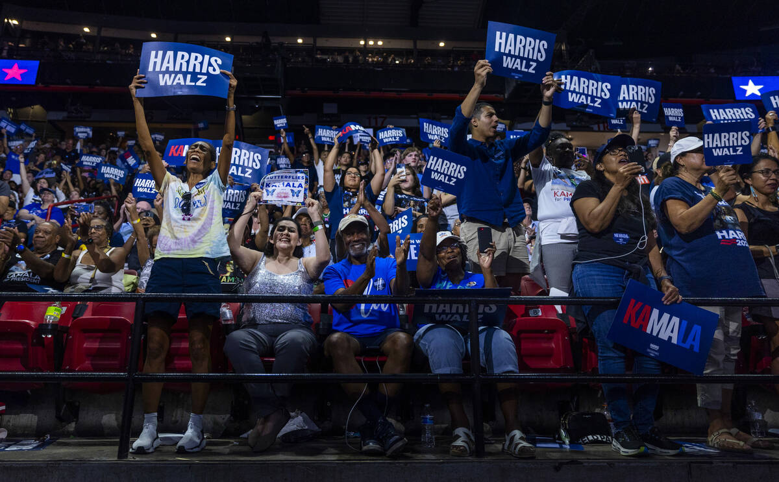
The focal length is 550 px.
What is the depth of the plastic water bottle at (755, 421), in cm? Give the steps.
Endpoints: (753, 400), (760, 437)
True size ≈ 26.6 cm
Apparent size = √((760 − 753)² + (437 − 400)²) = 38 px
Depth = focal length × true size ÷ apparent size = 550 × 26.6 ÷ 38 = 385.0 cm
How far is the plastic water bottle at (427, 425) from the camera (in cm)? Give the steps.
Endpoints: (426, 403), (428, 448)
True size ≈ 28.8 cm
Apparent size = √((428 − 426)² + (448 − 403)²) = 45 px
Depth = focal length × true size ÷ apparent size = 550 × 28.8 ÷ 45 = 352.0 cm
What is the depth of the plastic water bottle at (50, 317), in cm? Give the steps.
Endpoints: (57, 302), (45, 336)
True size ≈ 27.4 cm
Apparent size = √((57 − 45)² + (336 − 302)²) = 36 px
Depth = focal length × true size ÷ apparent size = 550 × 27.4 ÷ 36 = 418.6 cm
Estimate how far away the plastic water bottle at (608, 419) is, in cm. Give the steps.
Endpoints: (602, 404), (613, 435)
True size ≈ 21.9 cm
Apparent size = √((613 − 602)² + (435 − 404)²) = 33 px
Depth = focal length × true size ÷ apparent size = 550 × 21.9 ÷ 33 = 365.0 cm
